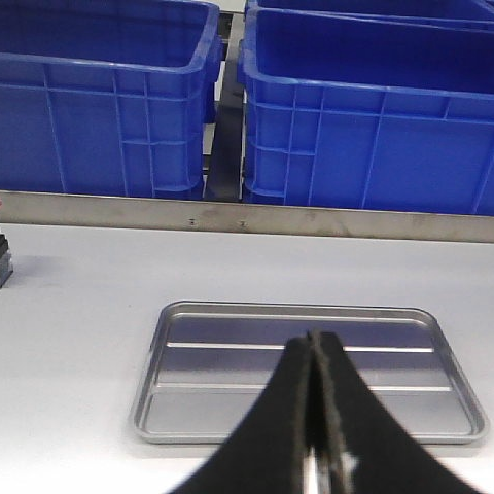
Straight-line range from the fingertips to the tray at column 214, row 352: 29.2 cm.
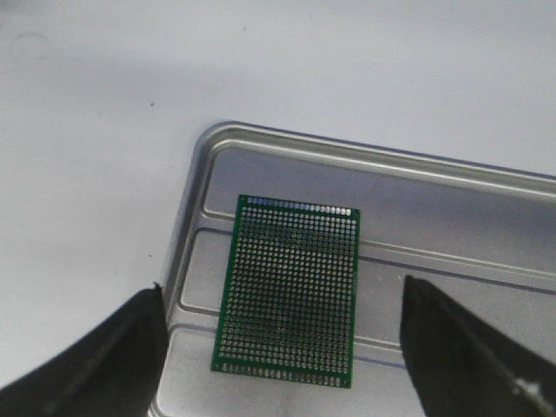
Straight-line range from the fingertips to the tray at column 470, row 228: 13.2 cm.
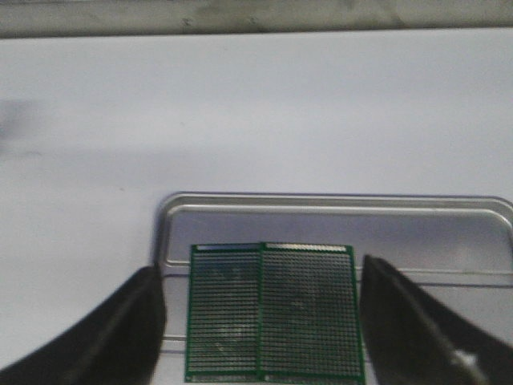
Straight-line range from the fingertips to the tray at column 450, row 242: 18.1 cm.
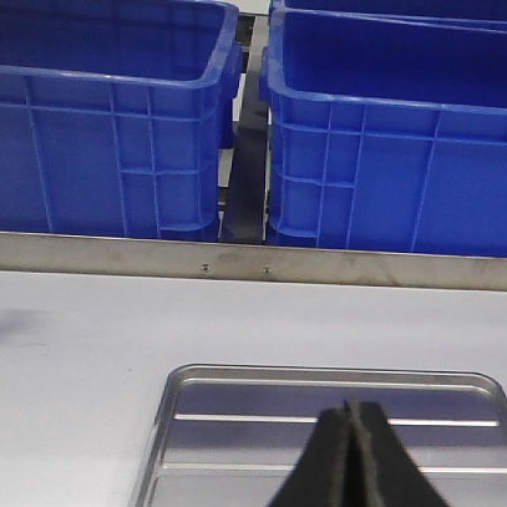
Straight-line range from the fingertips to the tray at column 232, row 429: 28.8 cm.
